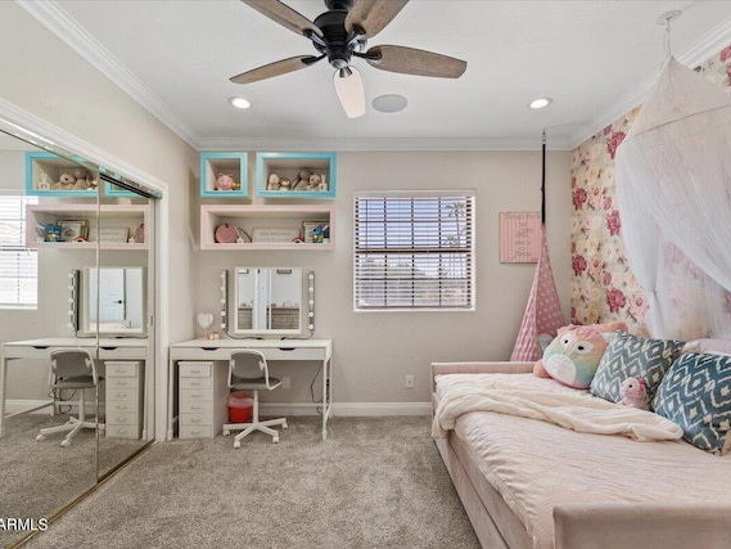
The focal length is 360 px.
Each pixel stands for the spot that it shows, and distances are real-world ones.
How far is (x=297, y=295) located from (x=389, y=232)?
1099mm

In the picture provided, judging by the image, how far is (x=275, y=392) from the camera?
351cm

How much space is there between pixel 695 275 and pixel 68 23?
360 centimetres

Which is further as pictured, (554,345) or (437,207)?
(437,207)

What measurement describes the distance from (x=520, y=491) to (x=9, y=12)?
297 centimetres

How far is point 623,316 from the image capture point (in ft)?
9.29

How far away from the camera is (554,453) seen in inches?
61.0

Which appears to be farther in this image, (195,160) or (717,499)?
(195,160)

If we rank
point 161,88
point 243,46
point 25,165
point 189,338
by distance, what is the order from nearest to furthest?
1. point 25,165
2. point 243,46
3. point 161,88
4. point 189,338

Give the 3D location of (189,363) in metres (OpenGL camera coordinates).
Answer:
(-1.46, -0.74, -3.00)

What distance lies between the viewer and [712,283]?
1.89 metres

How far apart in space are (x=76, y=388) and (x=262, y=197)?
6.74 feet

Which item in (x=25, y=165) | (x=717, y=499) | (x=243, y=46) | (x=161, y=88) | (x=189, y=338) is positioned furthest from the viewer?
(x=189, y=338)

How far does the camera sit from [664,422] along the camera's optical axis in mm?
1756

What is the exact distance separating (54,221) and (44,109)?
1.85ft

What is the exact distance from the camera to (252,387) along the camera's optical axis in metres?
2.91

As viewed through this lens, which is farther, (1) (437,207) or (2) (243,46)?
(1) (437,207)

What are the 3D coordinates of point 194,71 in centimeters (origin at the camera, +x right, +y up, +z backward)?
(-111, 132, -235)

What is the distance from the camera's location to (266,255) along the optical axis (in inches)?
140

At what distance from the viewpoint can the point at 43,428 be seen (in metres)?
1.91

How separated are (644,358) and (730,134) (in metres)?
1.21

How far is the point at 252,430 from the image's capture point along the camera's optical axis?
297 centimetres

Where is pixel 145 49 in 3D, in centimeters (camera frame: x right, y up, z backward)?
(-130, 132, -213)
